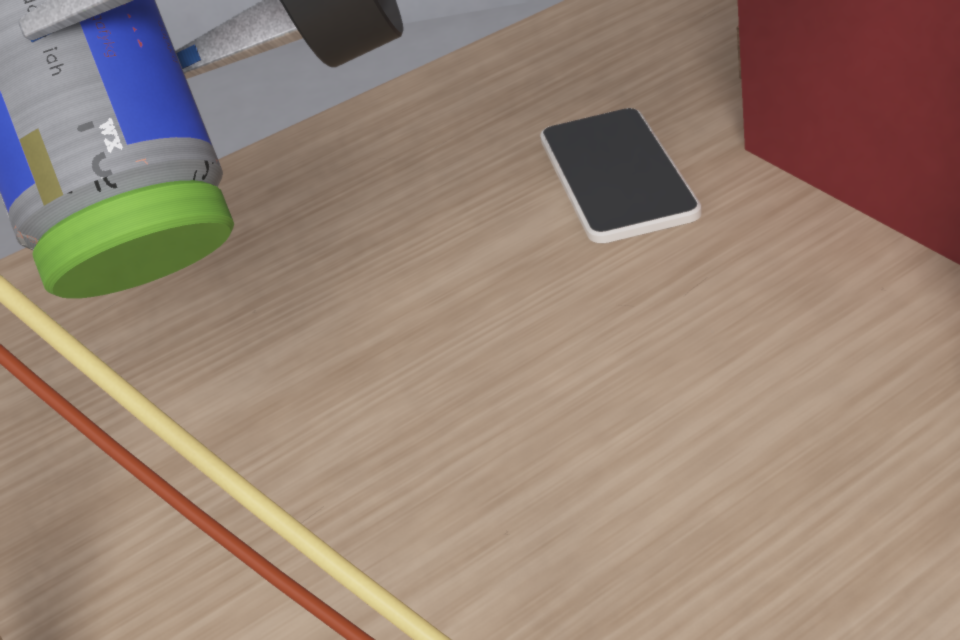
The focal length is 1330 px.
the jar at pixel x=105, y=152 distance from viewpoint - 40.8 cm
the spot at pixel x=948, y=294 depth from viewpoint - 68.6 cm
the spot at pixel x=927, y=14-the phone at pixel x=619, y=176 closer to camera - the spot at pixel x=927, y=14
